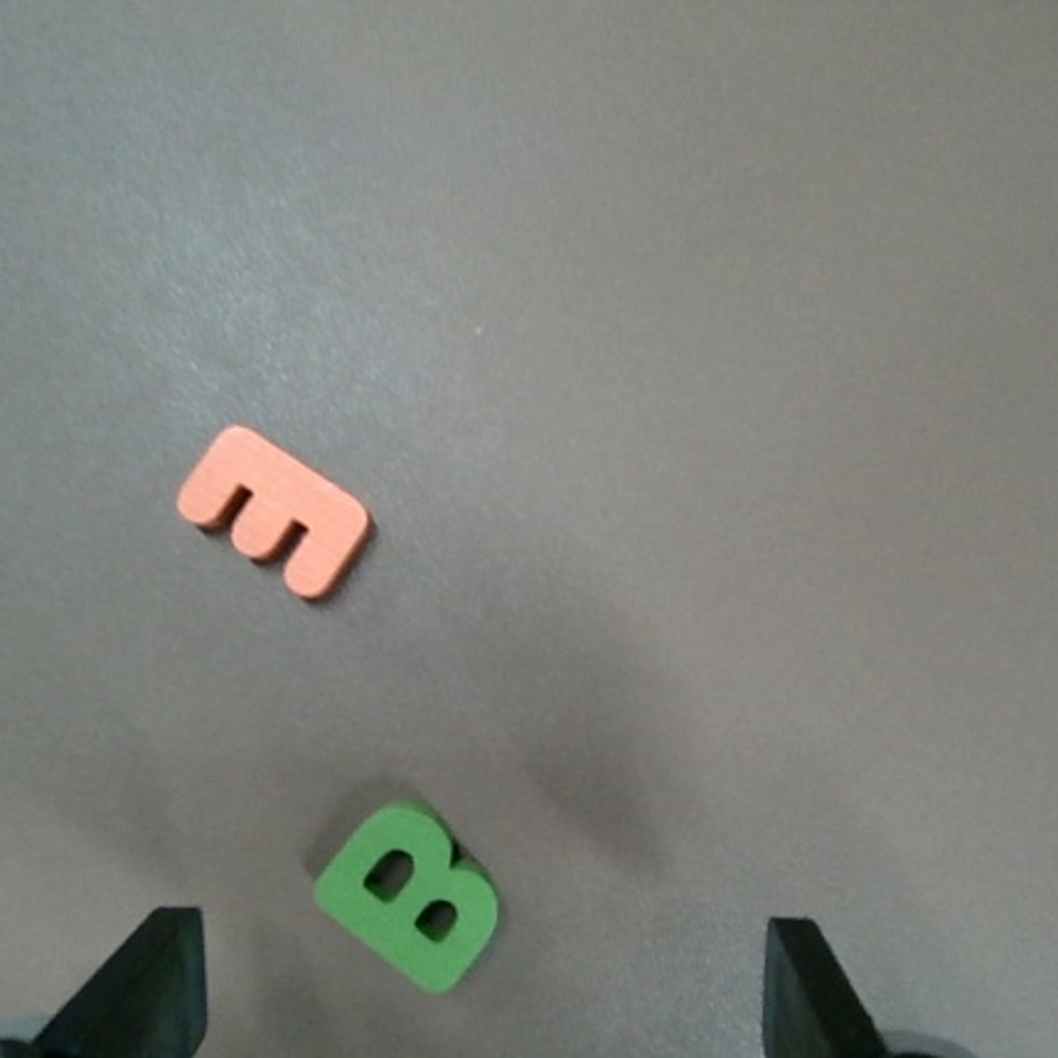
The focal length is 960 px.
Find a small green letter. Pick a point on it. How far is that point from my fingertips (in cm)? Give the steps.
Where the fingertips would meet: pixel (486, 961), depth ≈ 16.4 cm
Small green letter: pixel (426, 923), depth ≈ 17.7 cm
Forward = object depth - fingertip depth = 17.7 - 16.4 = 1.3 cm
Right of the fingertips ≈ -1.2 cm
Down from the fingertips ≈ -0.2 cm
Total distance = sqrt(forward^2 + right^2 + down^2) = sqrt(1.3^2 + (-1.2)^2 + (-0.2)^2) = 1.8 cm
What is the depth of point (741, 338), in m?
0.189
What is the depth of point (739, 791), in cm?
18.7
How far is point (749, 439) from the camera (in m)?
0.189
